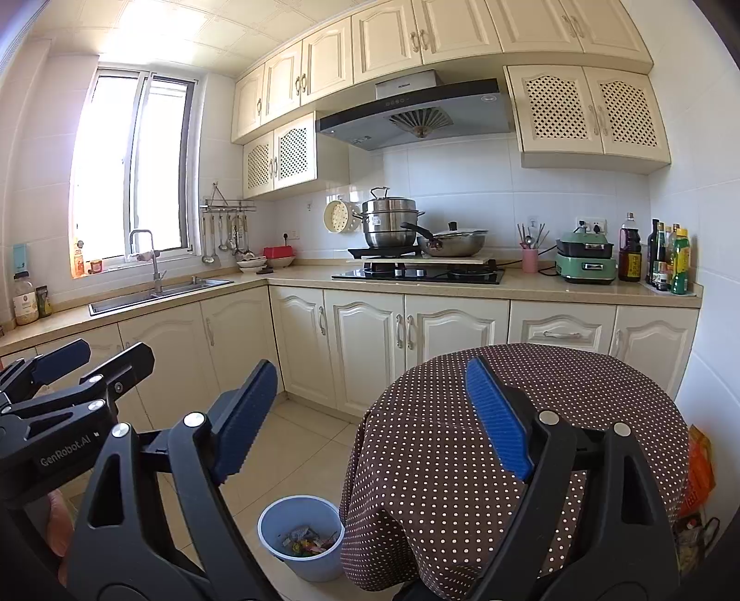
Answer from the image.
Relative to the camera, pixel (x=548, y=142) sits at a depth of 35.2 inches.
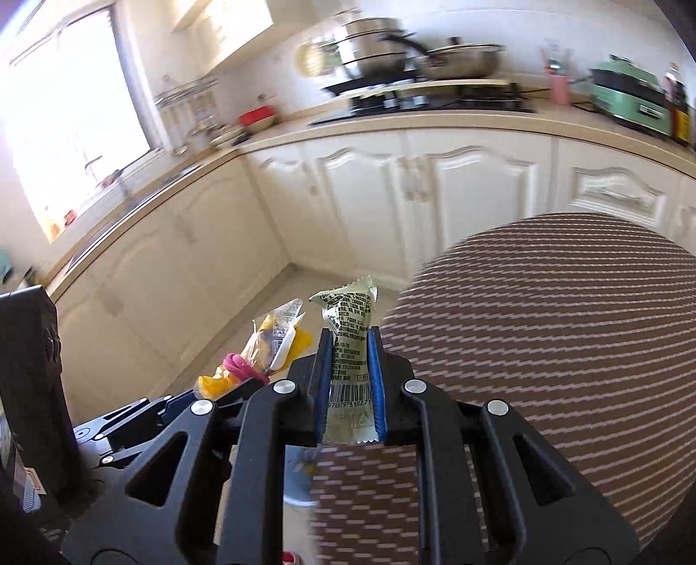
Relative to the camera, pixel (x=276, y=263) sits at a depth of 56.4 inches.
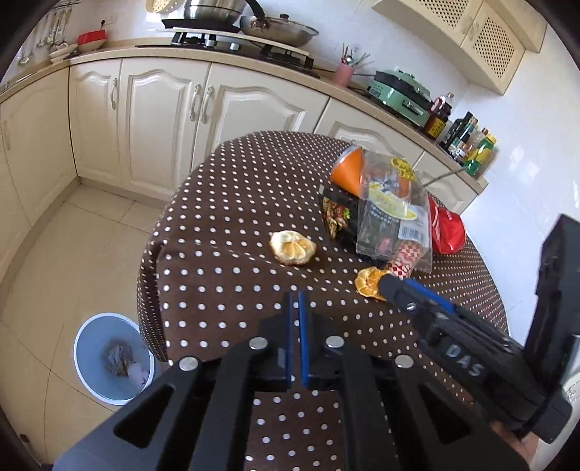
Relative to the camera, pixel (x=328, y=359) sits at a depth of 2.8 inches.
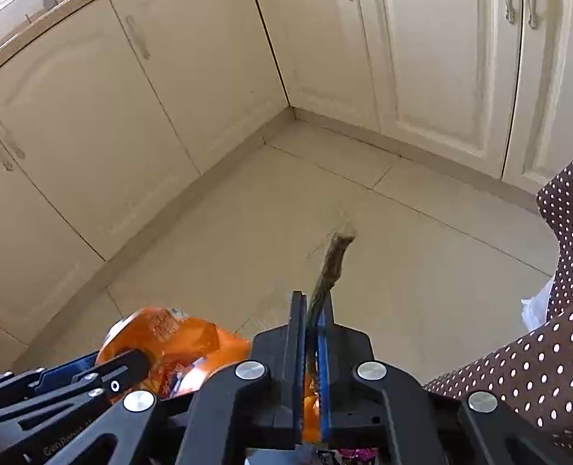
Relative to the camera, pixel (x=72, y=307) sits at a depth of 39.2 inches.
